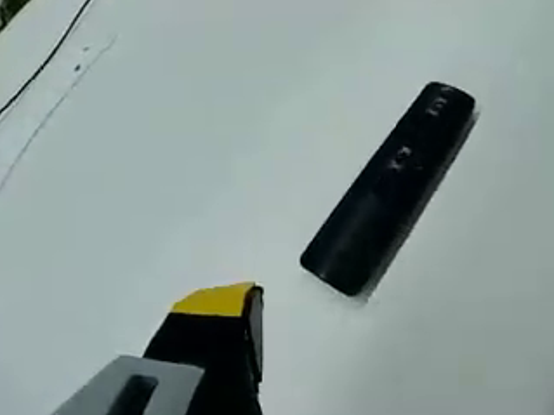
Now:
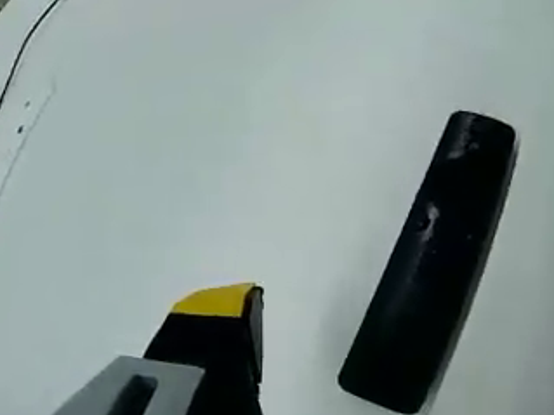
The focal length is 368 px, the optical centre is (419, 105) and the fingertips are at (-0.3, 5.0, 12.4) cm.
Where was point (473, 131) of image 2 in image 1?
[441, 96]
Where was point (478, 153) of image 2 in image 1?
[440, 112]
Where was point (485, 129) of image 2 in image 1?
[450, 96]
